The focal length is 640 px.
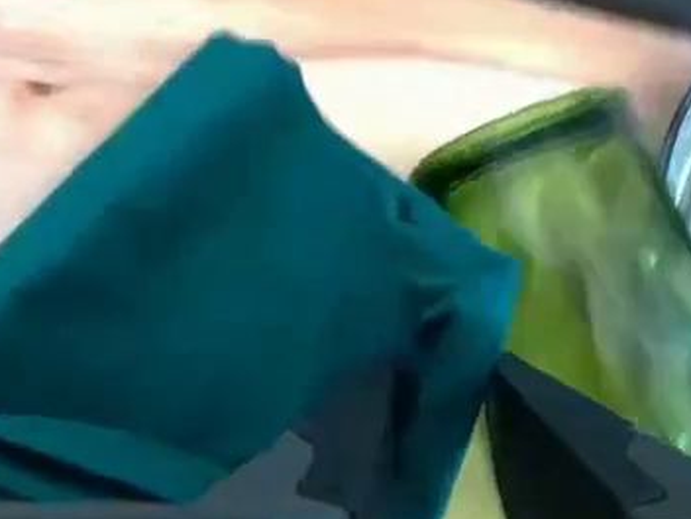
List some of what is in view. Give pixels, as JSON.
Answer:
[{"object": "glass", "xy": [603, 288]}, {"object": "napkin", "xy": [425, 386]}]

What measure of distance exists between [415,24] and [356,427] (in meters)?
0.156

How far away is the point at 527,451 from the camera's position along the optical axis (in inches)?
3.28

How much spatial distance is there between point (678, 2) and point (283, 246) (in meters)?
0.210

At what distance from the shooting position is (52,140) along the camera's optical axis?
0.477ft

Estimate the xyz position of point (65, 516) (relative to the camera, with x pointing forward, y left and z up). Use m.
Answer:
(0.036, 0.015, -0.014)

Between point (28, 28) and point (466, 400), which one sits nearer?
point (466, 400)

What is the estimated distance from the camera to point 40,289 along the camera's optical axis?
0.438 ft

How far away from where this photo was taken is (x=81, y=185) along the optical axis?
0.142m

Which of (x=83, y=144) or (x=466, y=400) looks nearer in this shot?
(x=466, y=400)

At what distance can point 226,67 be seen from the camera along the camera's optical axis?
159 mm

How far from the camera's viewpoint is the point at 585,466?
0.216ft

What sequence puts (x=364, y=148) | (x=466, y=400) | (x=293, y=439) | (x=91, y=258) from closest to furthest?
(x=293, y=439), (x=466, y=400), (x=91, y=258), (x=364, y=148)

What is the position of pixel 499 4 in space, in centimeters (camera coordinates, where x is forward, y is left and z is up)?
(21.6, -5.3, 8.7)

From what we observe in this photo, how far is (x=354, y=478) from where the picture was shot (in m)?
0.063

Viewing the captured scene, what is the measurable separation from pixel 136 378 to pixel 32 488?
2.8 centimetres

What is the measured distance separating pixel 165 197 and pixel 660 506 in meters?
0.120

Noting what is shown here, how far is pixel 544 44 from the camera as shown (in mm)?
225
